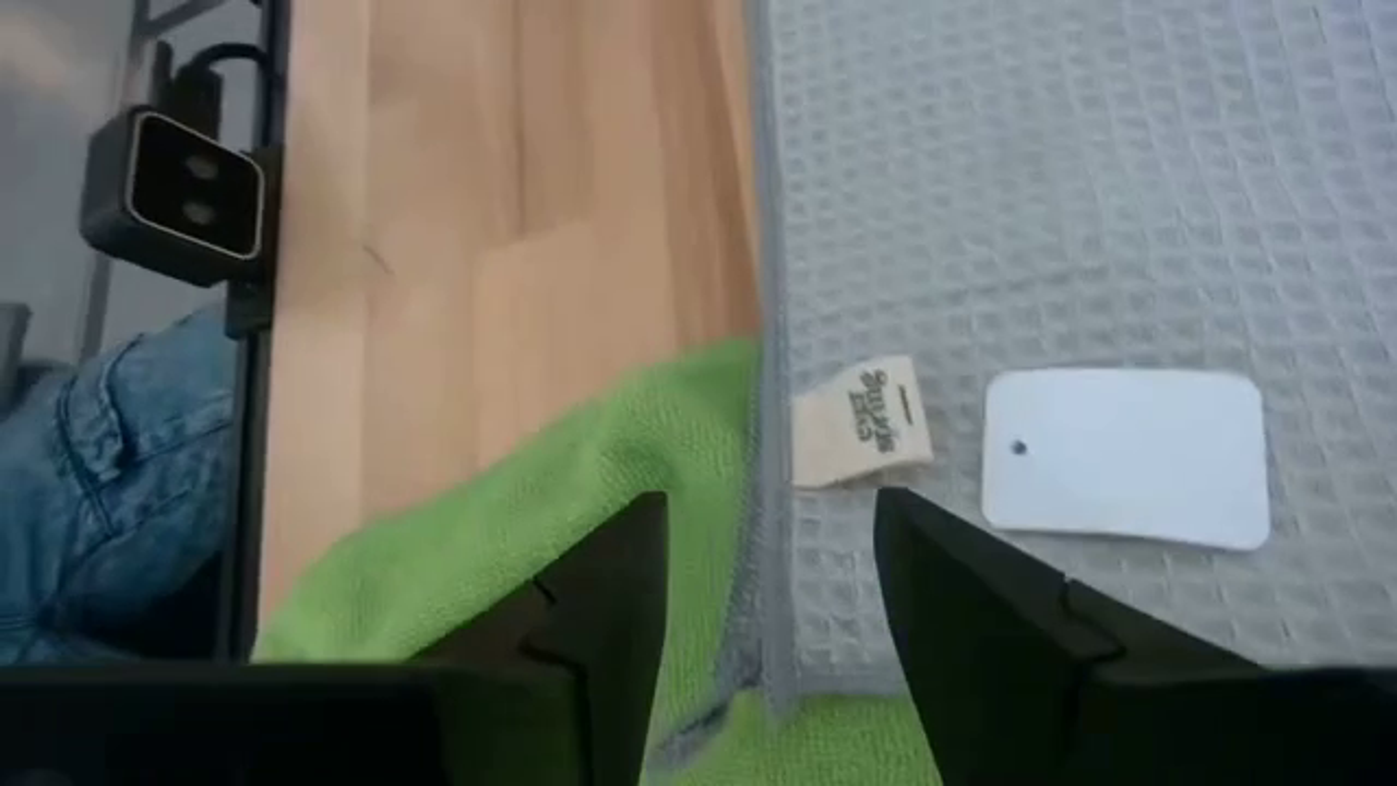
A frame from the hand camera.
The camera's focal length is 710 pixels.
Operator: Tell me how far into the scene the small cloth label sits, measured from the camera. Give it in centimeters. Leave out the unit.
Robot: 17.6
Operator: How much is the width of the smooth white card tag in centimeters? Leave out the unit.
Robot: 3.7
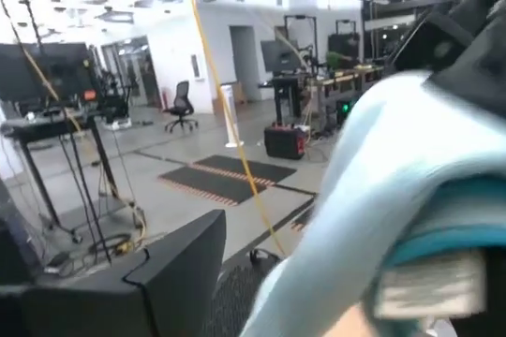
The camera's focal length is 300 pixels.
Operator: Tell me how far into the scene the white tag sits, measured from the camera. Give it in centimeters. Leave out the unit.
Robot: 7.7
Operator: How much is the width of the white tag in centimeters? Leave out the unit.
Robot: 1.4
